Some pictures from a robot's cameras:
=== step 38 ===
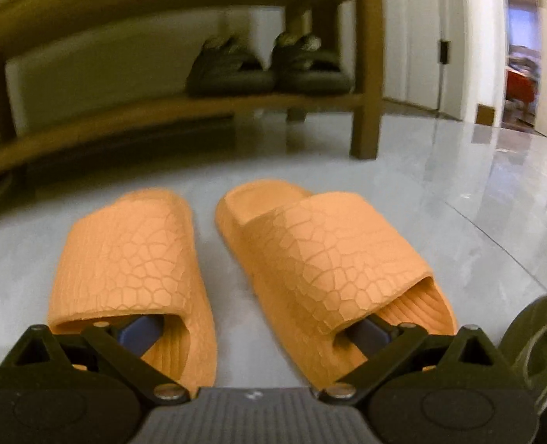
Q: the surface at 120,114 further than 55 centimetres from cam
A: No
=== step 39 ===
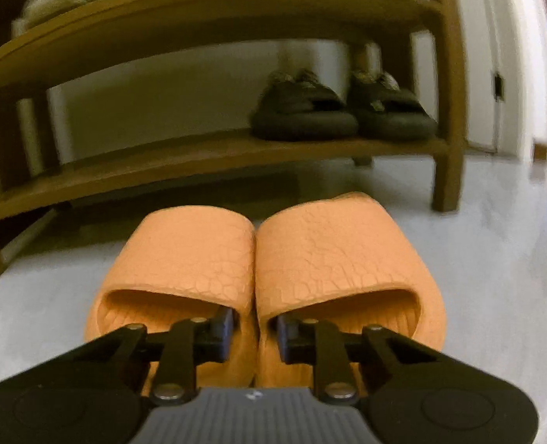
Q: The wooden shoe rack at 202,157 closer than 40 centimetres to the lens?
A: Yes
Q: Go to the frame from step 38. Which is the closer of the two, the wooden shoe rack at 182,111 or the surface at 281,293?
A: surface at 281,293
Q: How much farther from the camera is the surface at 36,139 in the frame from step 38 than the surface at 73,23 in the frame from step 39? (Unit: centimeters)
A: 7.4
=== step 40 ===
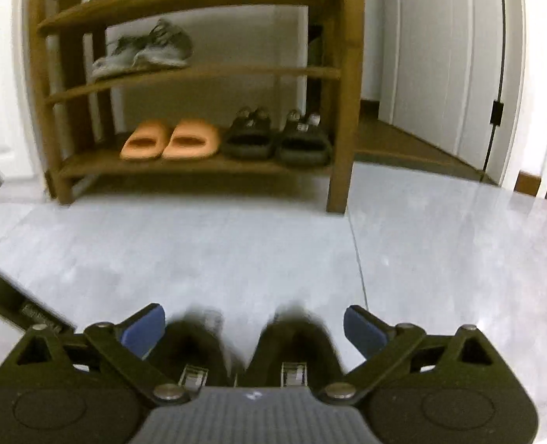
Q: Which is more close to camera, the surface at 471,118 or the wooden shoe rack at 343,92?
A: wooden shoe rack at 343,92
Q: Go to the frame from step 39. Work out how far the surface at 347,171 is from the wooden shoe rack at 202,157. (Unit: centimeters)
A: 35.3
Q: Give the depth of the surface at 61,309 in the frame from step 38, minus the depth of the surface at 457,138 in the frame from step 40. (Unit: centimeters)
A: -95.0
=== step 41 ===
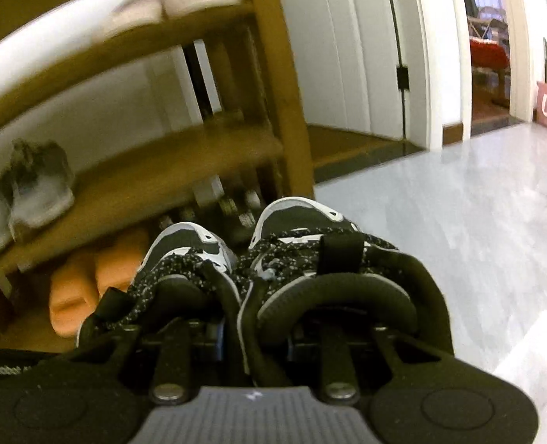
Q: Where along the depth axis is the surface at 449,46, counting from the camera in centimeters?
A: 81.1
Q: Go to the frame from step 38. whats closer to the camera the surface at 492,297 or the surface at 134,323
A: surface at 134,323
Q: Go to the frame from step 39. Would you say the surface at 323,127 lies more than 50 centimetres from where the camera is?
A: No
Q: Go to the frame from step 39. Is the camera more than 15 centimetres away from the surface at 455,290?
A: Yes
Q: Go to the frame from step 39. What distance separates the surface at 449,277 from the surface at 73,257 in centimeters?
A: 42.9
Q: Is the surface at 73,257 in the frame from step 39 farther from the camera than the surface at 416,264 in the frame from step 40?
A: No
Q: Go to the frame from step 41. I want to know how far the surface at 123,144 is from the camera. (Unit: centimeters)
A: 59.5
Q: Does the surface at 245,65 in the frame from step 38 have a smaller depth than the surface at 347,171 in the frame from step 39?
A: Yes
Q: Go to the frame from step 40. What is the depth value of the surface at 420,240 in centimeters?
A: 53.3
